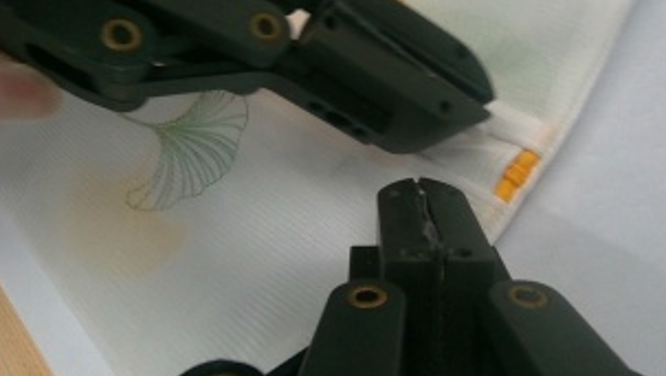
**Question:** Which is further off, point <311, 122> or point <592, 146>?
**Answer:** Point <311, 122>

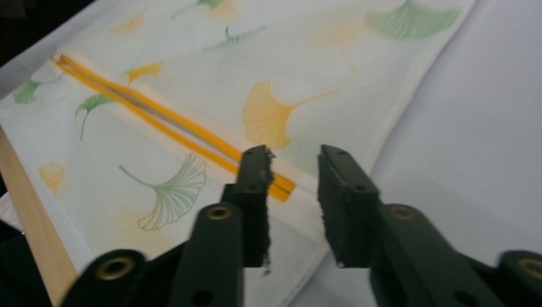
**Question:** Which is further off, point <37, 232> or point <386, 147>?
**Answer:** Point <37, 232>

